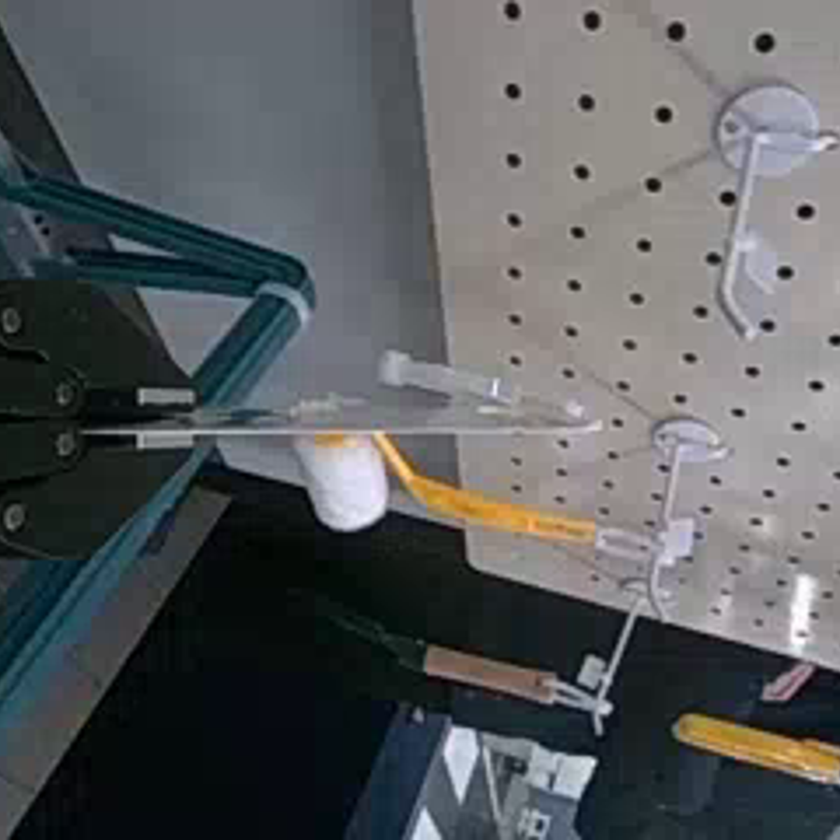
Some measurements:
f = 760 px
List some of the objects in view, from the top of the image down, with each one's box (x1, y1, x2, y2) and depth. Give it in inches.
white metal hook: [714, 88, 840, 340], 10.3 in
white metal hook: [560, 416, 732, 735], 15.6 in
yellow handled paint roller: [371, 434, 598, 546], 15.0 in
wooden handled tool: [424, 644, 556, 704], 19.3 in

